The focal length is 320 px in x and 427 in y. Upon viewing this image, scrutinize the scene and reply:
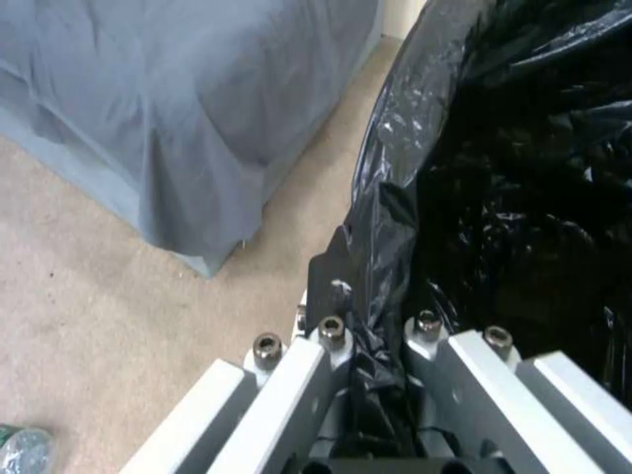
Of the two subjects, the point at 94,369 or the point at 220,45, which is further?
the point at 94,369

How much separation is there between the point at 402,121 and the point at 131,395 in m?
0.523

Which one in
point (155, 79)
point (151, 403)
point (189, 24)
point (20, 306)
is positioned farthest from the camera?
point (20, 306)

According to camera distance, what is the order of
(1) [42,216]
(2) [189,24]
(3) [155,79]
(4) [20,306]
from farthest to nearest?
(1) [42,216] → (4) [20,306] → (2) [189,24] → (3) [155,79]

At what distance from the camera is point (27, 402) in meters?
0.494

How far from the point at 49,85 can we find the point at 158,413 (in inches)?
14.33

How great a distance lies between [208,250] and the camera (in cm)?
45.5

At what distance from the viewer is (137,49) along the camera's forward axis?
0.389m

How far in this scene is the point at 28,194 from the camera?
2.389 feet

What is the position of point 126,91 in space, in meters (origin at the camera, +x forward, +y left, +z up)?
(0.365, 0.213, 0.129)

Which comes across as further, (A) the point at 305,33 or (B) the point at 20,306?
(B) the point at 20,306

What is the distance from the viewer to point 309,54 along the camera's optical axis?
1.750 ft

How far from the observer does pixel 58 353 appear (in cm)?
53.0

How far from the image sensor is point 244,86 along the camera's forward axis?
0.417 meters

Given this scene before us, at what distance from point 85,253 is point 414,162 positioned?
2.325 feet

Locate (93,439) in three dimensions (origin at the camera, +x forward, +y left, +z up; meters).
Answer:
(0.462, 0.316, -0.211)

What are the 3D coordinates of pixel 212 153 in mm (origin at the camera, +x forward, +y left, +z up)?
(387, 122, 80)

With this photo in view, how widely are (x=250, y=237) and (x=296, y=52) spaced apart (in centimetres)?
23.1

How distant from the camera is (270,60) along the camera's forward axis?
0.452 metres

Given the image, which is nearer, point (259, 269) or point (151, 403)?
point (151, 403)

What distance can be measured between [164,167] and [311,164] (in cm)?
39.8

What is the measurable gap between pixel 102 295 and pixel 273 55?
1.443 ft

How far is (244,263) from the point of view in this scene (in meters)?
0.599
